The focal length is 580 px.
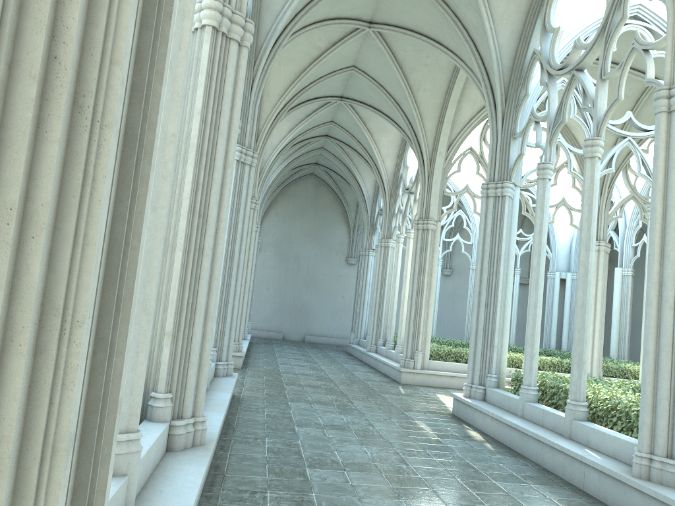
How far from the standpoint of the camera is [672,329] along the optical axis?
5359mm

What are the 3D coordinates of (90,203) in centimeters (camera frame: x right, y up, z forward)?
(-51, 10, 120)

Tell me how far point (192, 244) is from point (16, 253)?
3.70m

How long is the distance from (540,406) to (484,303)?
236 cm

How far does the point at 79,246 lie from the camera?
118 centimetres

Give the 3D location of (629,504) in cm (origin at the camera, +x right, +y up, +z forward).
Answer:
(266, -229, 533)

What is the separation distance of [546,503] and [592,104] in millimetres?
4919

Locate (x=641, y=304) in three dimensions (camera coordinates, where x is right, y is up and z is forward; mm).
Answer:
(13403, -2285, 25810)

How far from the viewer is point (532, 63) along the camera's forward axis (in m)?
9.62

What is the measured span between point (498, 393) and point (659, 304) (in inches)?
161

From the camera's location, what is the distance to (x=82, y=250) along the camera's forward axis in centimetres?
119

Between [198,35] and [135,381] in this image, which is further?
[198,35]

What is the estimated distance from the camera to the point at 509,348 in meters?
22.5

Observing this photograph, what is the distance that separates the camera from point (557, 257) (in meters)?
24.3

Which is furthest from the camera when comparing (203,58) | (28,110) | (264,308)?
(264,308)

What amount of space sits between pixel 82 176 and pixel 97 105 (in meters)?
0.15

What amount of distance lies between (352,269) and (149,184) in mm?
25705

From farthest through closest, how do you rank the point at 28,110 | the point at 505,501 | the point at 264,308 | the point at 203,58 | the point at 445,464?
1. the point at 264,308
2. the point at 445,464
3. the point at 505,501
4. the point at 203,58
5. the point at 28,110

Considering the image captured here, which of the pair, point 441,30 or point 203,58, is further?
point 441,30

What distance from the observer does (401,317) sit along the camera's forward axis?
16.2 metres

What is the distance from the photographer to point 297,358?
700 inches

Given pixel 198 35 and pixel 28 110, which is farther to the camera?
pixel 198 35

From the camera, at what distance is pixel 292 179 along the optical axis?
1025 inches
